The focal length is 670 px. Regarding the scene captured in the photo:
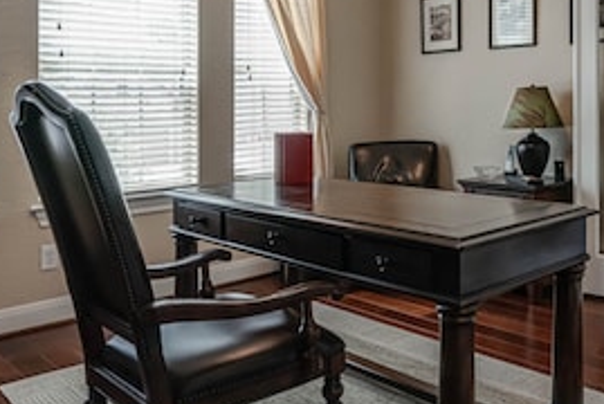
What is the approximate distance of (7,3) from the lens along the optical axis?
11.6 ft

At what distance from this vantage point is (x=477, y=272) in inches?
63.1

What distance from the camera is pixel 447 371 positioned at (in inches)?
65.4

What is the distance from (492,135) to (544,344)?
1.63 metres

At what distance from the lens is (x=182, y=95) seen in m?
4.15

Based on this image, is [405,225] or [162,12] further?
[162,12]

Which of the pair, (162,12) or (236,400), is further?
(162,12)

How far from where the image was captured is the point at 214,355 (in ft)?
5.95

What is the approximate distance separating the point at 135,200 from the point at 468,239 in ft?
9.14

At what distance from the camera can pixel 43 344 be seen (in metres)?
3.57

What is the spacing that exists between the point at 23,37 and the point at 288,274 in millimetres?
1839

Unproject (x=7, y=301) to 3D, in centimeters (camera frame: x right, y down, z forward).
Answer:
(-139, 46, 373)

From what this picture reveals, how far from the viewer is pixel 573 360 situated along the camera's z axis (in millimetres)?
1951

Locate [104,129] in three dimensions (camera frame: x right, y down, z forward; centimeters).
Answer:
(-103, -41, 390)

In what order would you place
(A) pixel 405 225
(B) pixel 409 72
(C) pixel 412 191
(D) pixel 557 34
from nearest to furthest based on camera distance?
(A) pixel 405 225, (C) pixel 412 191, (D) pixel 557 34, (B) pixel 409 72

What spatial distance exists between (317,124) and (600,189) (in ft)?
6.31

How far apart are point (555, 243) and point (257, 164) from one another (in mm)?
2858

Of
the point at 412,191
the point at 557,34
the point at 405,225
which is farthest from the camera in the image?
the point at 557,34

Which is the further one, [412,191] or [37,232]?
[37,232]

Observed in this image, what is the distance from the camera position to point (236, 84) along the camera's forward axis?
4339 millimetres

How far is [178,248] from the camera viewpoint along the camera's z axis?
8.59 ft

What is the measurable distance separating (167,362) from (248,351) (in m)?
0.19

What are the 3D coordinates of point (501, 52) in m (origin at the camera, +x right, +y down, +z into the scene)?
(1.28, -0.96, 4.11)
